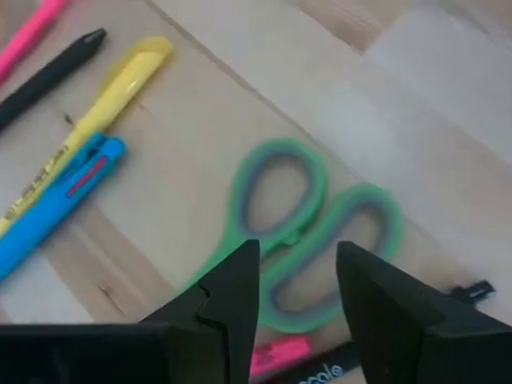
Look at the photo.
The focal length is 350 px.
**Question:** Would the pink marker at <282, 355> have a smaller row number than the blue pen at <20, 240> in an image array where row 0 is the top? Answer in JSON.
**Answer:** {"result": "no"}

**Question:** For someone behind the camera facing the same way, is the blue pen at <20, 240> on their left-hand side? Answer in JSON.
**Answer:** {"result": "yes"}

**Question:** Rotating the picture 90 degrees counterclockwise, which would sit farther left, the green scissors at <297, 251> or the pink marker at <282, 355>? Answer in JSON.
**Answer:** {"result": "the green scissors"}

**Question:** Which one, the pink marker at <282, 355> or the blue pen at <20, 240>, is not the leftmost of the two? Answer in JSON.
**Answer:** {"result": "the pink marker"}

